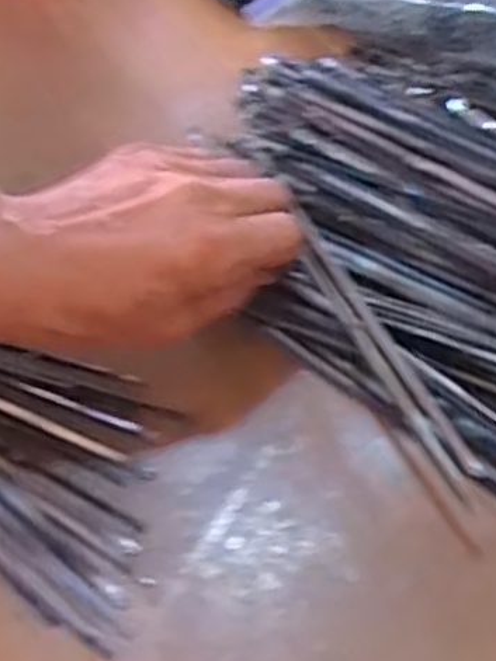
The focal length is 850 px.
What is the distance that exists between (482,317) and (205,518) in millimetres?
146

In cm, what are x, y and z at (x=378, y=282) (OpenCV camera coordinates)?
(5.9, -2.2, 37.9)

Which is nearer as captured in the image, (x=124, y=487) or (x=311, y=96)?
(x=124, y=487)

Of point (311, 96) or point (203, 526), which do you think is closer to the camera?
point (203, 526)

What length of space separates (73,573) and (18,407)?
0.251 ft

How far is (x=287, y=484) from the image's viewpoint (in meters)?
0.370

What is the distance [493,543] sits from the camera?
0.357m

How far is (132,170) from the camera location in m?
0.335

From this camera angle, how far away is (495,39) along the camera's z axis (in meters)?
0.464

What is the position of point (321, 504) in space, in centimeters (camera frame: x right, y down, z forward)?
(3.1, 7.1, 36.6)

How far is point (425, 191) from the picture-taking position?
0.389 m

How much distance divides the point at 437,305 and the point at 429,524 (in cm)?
9.2

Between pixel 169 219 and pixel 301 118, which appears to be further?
pixel 301 118

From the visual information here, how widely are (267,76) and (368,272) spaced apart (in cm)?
12.2

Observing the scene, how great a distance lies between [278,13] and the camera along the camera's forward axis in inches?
19.18

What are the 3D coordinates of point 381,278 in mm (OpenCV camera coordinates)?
(60, -24, 380)

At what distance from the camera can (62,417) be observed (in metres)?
0.387

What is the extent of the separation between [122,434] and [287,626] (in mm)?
106

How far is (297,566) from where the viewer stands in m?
0.353

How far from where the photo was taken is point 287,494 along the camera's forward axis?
0.368 meters

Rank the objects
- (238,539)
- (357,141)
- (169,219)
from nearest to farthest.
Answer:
(169,219) → (238,539) → (357,141)

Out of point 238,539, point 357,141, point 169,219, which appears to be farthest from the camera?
point 357,141
